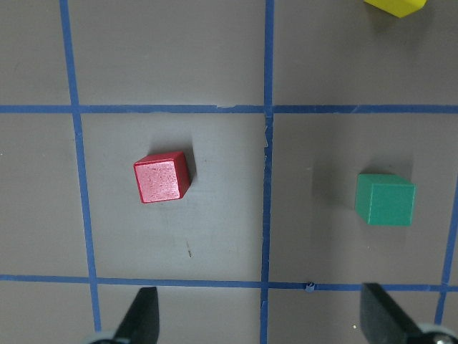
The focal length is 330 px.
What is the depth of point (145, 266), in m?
0.460
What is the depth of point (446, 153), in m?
0.405
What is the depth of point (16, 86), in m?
0.411
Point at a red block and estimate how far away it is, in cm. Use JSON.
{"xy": [162, 178], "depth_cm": 37.5}
